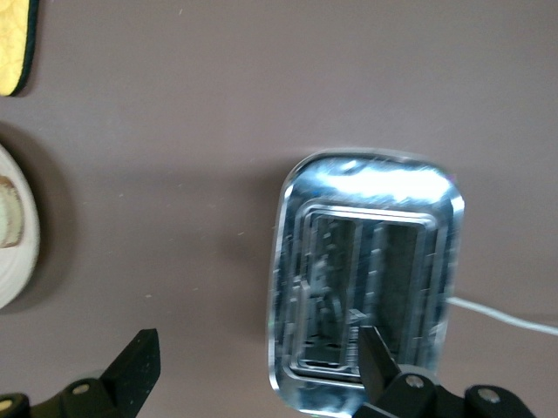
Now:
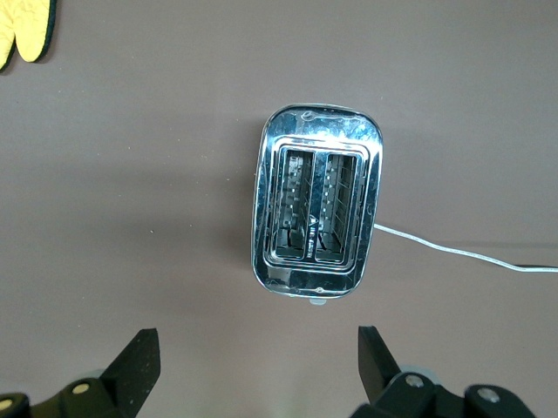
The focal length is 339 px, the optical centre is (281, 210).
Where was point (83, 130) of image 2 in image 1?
[67, 174]
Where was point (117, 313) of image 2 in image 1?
hidden
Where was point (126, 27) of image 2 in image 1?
[117, 50]
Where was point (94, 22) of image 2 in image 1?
[80, 46]
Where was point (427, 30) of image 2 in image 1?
[501, 38]
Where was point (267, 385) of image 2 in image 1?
out of view
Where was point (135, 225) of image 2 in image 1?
[129, 287]
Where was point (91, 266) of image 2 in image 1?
[77, 336]
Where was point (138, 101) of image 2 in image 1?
[131, 139]
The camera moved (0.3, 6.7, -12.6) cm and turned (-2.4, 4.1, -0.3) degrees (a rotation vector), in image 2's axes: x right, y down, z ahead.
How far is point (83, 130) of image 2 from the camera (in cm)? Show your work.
Match in image 1: (67, 174)
Lens distortion: small
Without the rotation = (67, 174) rotated by (2.4, -4.1, 0.3) degrees = (30, 156)
Disparity in x = 30 - 83 = -53 px
Pixels from centre = 30 - 281 = -251 px
Depth = (focal length × move right - pixels from centre × move ahead) / disparity = (339 × 0.3 - (-251) × (-12.6)) / (-53) = (101.7 - 3162.6) / (-53) = -3060.9 / (-53) = 57.8 cm
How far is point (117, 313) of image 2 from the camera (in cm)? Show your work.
Match in image 1: hidden, so can't triangulate
Depth ≈ 65.0 cm
